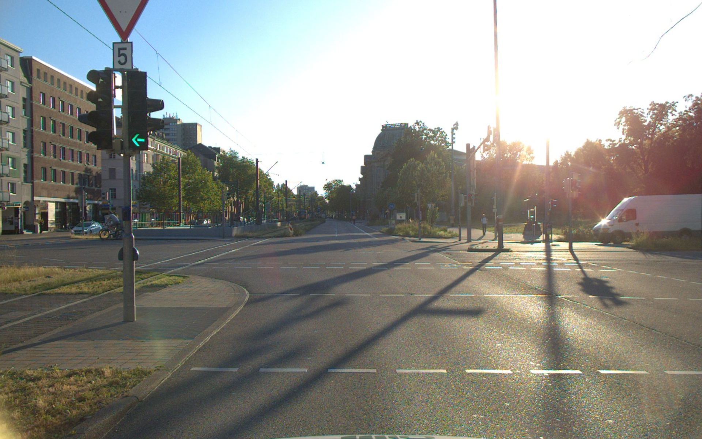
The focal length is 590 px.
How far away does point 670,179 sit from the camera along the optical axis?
7208cm

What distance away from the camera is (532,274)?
15.8m

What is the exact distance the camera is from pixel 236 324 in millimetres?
8456

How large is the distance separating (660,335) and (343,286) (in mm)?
6699

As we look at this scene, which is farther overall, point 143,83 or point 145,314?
point 145,314

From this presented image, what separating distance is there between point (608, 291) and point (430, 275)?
4.61 metres

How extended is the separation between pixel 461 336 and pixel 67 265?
50.3 feet

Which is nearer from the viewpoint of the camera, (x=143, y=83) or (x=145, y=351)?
(x=145, y=351)

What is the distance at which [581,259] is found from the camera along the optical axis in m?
21.4

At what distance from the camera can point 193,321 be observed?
8.61 metres

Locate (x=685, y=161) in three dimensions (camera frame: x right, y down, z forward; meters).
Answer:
(39.61, -6.22, 71.18)

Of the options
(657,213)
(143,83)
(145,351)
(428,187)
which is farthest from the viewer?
(428,187)

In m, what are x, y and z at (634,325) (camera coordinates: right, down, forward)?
(4.07, 1.53, 8.65)

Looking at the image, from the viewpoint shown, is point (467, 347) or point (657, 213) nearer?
point (467, 347)

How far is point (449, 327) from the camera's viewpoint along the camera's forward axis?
8.34 meters

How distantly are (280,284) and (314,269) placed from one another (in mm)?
3982

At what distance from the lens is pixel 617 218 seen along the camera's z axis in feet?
114

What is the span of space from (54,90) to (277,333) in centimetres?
8271

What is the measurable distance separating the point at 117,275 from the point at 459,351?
11782mm

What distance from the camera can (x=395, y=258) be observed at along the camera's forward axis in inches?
862

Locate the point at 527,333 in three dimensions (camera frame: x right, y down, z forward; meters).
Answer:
(2.32, 1.51, 7.99)

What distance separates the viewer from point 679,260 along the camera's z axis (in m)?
21.4

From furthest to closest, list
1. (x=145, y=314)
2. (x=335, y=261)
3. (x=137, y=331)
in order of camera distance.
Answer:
(x=335, y=261) → (x=145, y=314) → (x=137, y=331)
